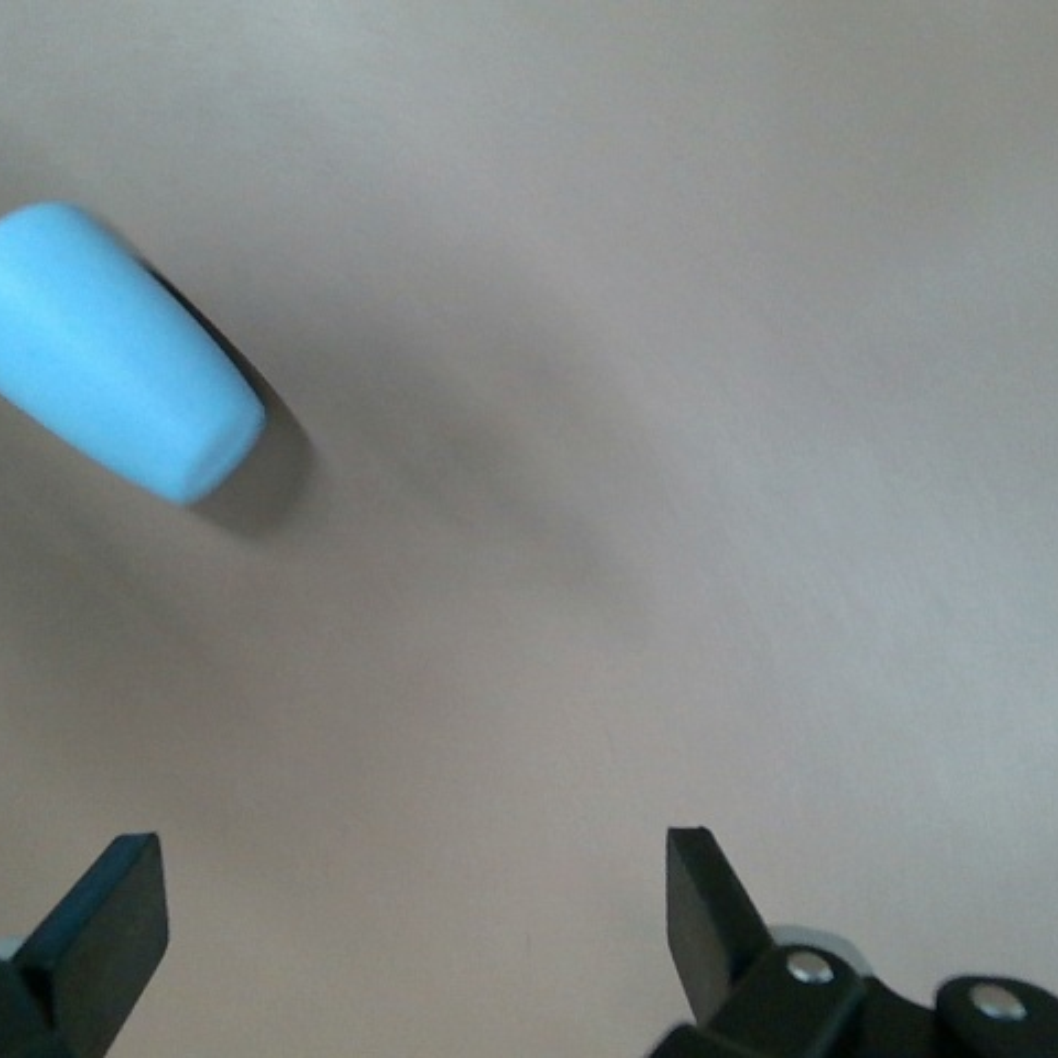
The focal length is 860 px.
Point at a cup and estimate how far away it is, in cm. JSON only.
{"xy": [100, 380], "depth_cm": 29.9}
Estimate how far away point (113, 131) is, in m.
0.354
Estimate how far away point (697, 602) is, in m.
0.334
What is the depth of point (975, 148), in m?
0.297
